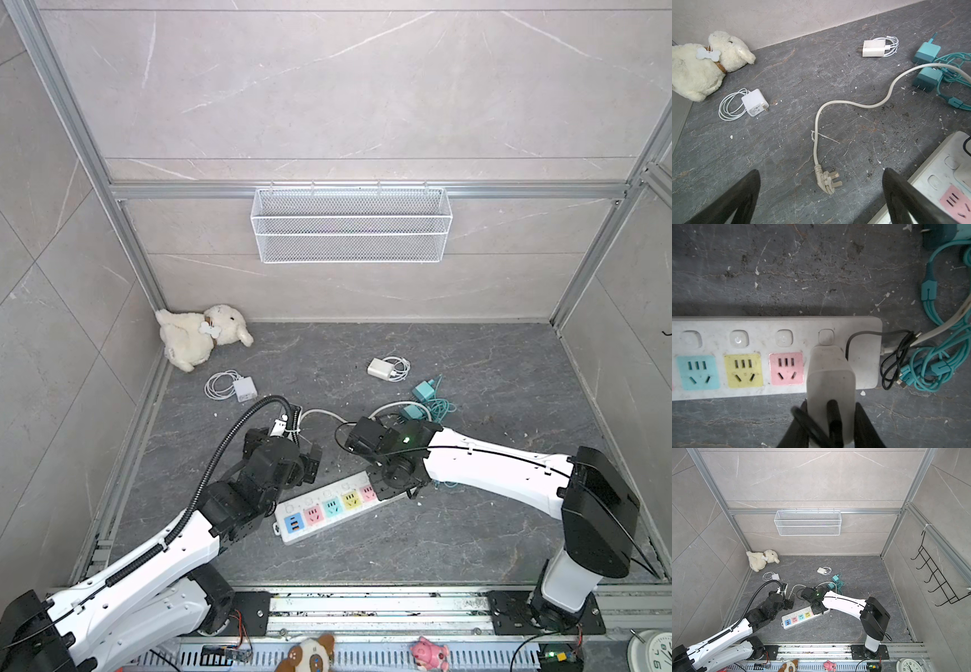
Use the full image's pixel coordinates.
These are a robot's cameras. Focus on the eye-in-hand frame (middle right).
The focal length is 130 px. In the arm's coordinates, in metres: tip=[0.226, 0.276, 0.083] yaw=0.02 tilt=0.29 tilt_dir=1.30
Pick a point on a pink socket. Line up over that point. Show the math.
Pink socket: at (786, 368)
Going straight down, the gripper lands at: (826, 365)
Gap right in the image: about -0.044 m
Gap up in the image: about 0.011 m (measured in the arm's xy plane; from this camera angle, the point appears below the landing spot)
Image right, in the arm's axes = (cos(yaw), sin(yaw)) = (cos(0.02), sin(0.02)) = (1.000, 0.020)
Image up, in the arm's axes = (-sin(yaw), cos(yaw)) = (-0.020, 1.000)
Move = gap right * image right + gap up * image up = -0.044 * (1.000, 0.020) + 0.011 * (-0.020, 1.000) = (-0.044, 0.010) m
Goal = tip + move = (0.226, 0.276) + (-0.044, 0.010) = (0.182, 0.286) m
Length of the move = sqrt((-0.044)^2 + 0.010^2) = 0.045 m
Lined up before moving (within 0.02 m)? 0.045 >= 0.02, so no
